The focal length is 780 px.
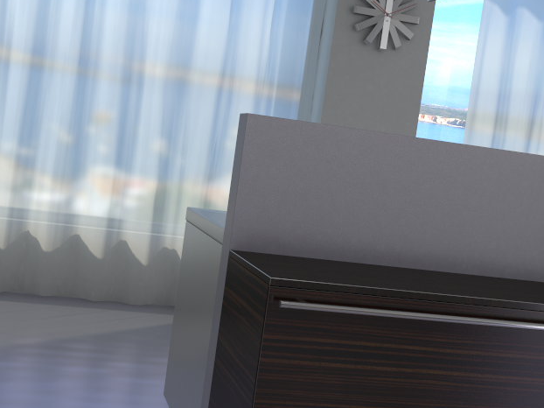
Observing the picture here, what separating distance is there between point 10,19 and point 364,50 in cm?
248

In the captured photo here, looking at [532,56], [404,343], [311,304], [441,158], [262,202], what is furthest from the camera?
[532,56]

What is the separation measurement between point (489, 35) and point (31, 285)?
3852 millimetres

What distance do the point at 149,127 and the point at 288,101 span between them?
3.34 ft

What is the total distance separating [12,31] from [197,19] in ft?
4.14

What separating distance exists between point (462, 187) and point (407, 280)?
0.51 m

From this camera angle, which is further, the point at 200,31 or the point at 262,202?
the point at 200,31

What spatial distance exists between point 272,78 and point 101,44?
4.04 feet

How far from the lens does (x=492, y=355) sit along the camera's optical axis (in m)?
2.29

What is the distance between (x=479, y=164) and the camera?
275cm

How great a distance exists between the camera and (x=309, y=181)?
258 cm

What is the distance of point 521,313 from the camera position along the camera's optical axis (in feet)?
7.56

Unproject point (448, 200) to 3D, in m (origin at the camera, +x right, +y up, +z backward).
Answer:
(0.60, 0.01, -2.73)

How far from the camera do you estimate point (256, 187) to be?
99.7 inches

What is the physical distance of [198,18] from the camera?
5.40m

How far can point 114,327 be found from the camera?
4.70 m

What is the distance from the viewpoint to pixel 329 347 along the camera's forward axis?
7.04 ft

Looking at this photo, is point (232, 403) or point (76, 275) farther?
point (76, 275)

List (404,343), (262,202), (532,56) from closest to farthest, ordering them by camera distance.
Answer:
(404,343) → (262,202) → (532,56)

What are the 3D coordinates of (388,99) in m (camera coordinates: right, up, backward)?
(0.85, 0.76, -5.74)

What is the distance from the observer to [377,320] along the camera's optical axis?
2.18 metres

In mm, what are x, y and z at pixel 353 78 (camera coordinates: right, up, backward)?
(586, 905, -5644)
